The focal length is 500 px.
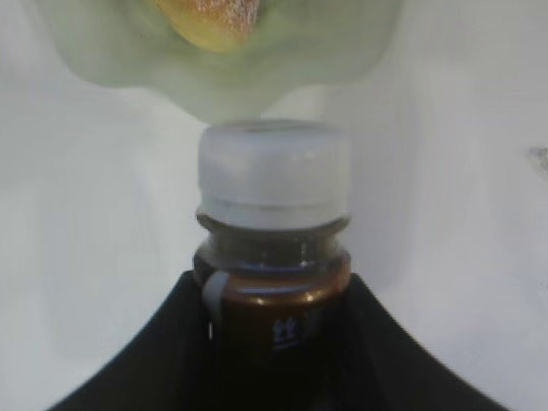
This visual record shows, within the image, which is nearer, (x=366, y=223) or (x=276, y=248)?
(x=276, y=248)

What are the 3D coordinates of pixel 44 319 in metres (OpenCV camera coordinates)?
(-0.134, 0.066, 0.294)

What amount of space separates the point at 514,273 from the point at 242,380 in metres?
0.253

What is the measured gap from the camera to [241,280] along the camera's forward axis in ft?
0.297

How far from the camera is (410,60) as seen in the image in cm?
29.1

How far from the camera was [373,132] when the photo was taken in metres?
0.293

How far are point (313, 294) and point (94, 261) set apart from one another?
23.1cm

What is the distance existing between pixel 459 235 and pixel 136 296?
192mm

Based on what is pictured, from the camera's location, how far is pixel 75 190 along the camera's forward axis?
0.950ft

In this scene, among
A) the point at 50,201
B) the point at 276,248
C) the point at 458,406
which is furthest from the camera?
the point at 50,201

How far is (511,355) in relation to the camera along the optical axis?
30.3cm

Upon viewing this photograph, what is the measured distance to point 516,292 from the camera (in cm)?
30.1

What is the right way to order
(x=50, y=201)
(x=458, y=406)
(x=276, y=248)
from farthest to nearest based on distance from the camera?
1. (x=50, y=201)
2. (x=276, y=248)
3. (x=458, y=406)

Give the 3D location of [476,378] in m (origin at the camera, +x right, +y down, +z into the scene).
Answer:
(0.118, 0.100, 0.303)

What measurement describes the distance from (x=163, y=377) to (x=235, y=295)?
19 millimetres

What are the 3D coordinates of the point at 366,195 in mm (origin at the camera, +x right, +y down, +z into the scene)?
(54, -6, 295)

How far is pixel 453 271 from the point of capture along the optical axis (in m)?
0.299

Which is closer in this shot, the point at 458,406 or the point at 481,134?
the point at 458,406

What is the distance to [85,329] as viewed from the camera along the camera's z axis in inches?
11.60

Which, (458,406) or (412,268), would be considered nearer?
(458,406)

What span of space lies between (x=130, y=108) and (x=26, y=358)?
0.518 feet

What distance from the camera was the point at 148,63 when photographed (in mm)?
282

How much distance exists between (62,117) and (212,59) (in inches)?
3.69
